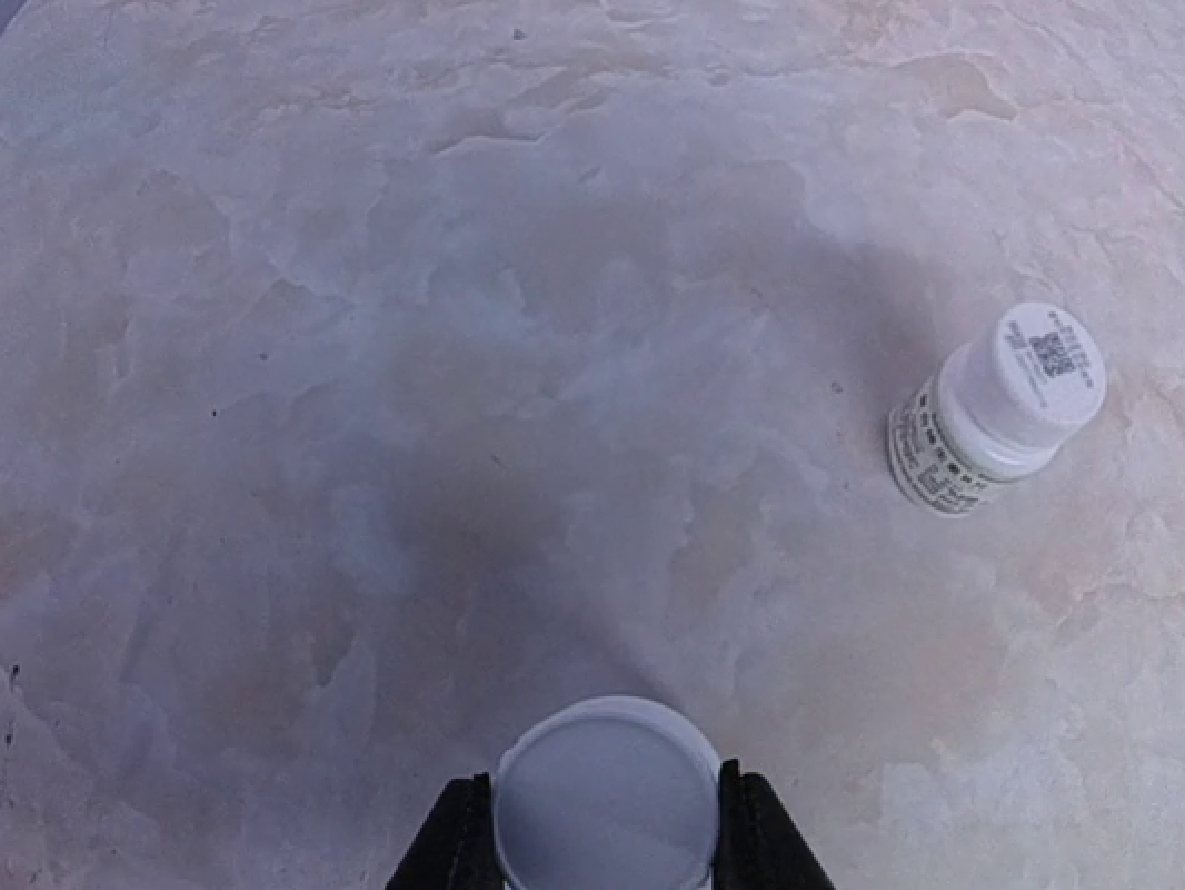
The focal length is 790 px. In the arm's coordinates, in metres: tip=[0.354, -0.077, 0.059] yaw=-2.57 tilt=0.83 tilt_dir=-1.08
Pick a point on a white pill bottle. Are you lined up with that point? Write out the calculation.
White pill bottle: at (1014, 392)
Where the gripper would land if lowered vertically: (603, 810)
Gap right in the image ≈ 0.074 m
Gap up in the image ≈ 0.061 m
Image right, in the arm's axes = (cos(yaw), sin(yaw)) = (cos(-2.57), sin(-2.57)) = (-0.841, -0.541)
Image up, in the arm's axes = (-sin(yaw), cos(yaw)) = (0.541, -0.841)
Move = gap right × image right + gap up × image up = 0.074 × (-0.841, -0.541) + 0.061 × (0.541, -0.841) = (-0.029, -0.091) m
New position = tip + move = (0.354, -0.077) + (-0.029, -0.091) = (0.325, -0.168) m
Distance to move = √((-0.029)² + (-0.091)²) = 0.096 m
Lined up (within 0.02 m)? 0.096 ≥ 0.02, so no
